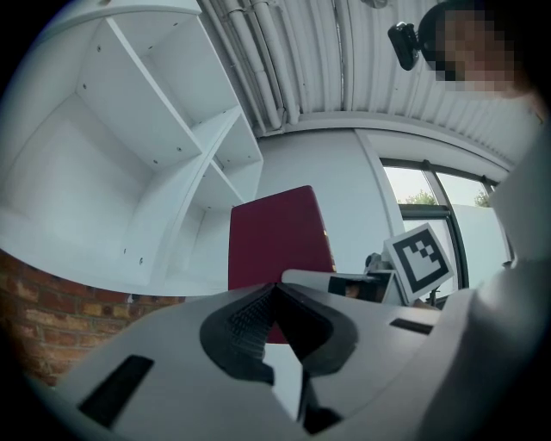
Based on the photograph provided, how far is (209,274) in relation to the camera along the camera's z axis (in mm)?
439

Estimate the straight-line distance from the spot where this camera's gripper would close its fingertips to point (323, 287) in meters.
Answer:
0.046

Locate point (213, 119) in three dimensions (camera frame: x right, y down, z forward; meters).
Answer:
(-0.242, -0.388, 0.398)

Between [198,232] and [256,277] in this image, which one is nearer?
[256,277]

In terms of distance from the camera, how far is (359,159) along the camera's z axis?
0.912 metres

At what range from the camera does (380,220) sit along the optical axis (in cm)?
67.7

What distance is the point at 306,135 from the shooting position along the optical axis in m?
1.198

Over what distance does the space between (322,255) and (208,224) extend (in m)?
0.523

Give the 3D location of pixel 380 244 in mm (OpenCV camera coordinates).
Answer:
(600, 140, 620)

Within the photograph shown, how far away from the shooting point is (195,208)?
0.515 m

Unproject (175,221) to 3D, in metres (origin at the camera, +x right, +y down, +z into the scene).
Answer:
(-0.194, 0.004, 0.214)

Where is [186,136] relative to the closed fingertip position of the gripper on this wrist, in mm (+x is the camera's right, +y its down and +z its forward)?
(-207, -239, 116)

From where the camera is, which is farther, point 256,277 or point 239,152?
point 239,152

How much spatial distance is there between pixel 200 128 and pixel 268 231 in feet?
1.617

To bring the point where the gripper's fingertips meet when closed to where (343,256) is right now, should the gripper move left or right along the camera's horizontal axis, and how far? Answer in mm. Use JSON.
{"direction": "right", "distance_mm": 359}

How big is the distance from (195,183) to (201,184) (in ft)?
0.476

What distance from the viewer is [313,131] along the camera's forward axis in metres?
1.206

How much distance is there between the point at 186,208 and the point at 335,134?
4.743 ft

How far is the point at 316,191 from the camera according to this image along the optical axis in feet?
2.858

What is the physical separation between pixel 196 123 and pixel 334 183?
890 mm

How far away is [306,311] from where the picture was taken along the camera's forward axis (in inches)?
2.71

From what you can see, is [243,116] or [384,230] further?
[384,230]

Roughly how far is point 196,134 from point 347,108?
4.968ft

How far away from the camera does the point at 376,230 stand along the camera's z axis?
659 mm

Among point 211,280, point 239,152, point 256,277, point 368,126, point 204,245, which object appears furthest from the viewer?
point 368,126

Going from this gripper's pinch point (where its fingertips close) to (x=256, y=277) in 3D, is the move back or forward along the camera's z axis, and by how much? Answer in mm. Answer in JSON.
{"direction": "forward", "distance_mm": 59}

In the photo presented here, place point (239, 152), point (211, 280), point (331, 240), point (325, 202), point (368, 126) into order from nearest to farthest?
point (211, 280)
point (239, 152)
point (331, 240)
point (325, 202)
point (368, 126)
